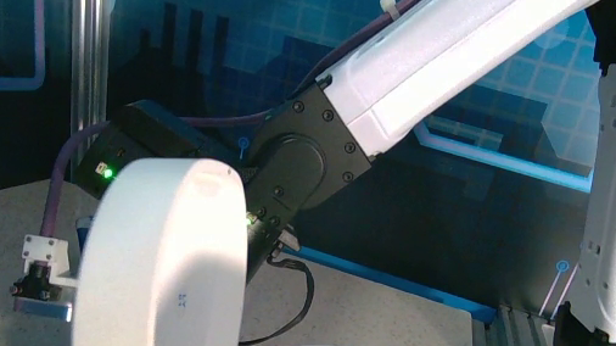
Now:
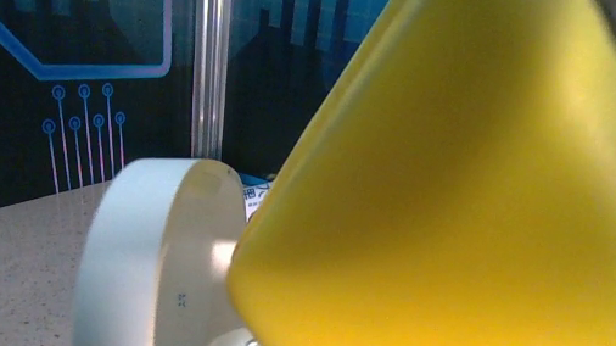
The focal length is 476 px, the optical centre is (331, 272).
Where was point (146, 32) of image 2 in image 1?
[15, 44]
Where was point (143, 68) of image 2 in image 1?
[12, 81]
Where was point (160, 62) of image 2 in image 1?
[32, 75]
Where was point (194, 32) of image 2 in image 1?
[70, 46]
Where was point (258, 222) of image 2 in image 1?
moved
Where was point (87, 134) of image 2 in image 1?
out of view
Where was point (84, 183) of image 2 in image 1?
out of view
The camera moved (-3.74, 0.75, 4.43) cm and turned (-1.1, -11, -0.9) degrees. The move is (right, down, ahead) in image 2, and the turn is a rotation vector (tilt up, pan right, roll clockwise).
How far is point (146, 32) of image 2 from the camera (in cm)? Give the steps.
In image 1: (15, 44)
Lens distortion: small
Without the rotation = (15, 44) rotated by (1.1, 11, 0.9) degrees = (134, 52)
Parallax in y = 52 − 32 = 20 px
Pixels from centre = 52 − 272 = -220 px
Depth = (focal length × move down − pixels from centre × move ahead) ÷ parallax = (476 × 0.75 − (-220) × 4.43) ÷ 20 = (357 − (-974.6)) ÷ 20 = 1331.6 ÷ 20 = 66.6 cm
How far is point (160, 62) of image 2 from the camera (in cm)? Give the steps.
In image 1: (32, 75)
Lens distortion: small
Without the rotation = (32, 75) rotated by (1.1, 11, 0.9) degrees = (148, 79)
Parallax in y = 79 − 62 = 17 px
Pixels from centre = 79 − 272 = -193 px
Depth = (focal length × move down − pixels from centre × move ahead) ÷ parallax = (476 × 0.75 − (-193) × 4.43) ÷ 17 = (357 − (-854.99)) ÷ 17 = 1211.99 ÷ 17 = 71.3 cm
